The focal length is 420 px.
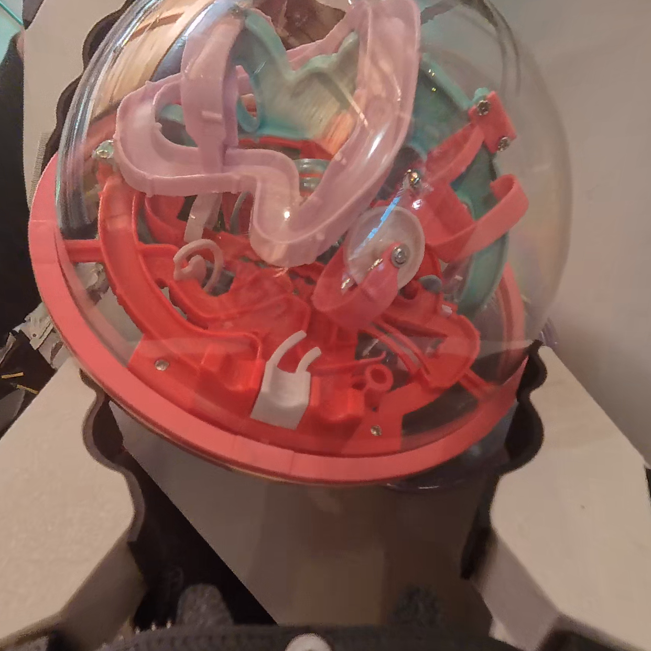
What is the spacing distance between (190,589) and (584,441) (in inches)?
3.14

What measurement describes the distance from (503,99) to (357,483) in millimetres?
97

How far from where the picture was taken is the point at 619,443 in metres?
0.086

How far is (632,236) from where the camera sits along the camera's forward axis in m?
0.184

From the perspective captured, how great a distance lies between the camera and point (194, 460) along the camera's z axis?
29.4 centimetres

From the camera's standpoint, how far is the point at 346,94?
3.64 inches

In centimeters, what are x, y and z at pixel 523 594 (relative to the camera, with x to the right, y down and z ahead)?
(2.9, 4.1, 6.0)

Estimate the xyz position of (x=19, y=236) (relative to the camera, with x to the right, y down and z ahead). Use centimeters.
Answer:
(-21.2, -5.9, 29.4)

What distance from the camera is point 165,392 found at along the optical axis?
3.30 inches

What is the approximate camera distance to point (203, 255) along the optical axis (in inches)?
3.56

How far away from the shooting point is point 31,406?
0.092 metres

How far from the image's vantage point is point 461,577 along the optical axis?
14.3cm

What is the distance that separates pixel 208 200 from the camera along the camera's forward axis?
96 millimetres

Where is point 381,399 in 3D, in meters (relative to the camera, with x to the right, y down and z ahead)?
(0.012, 0.017, 0.093)
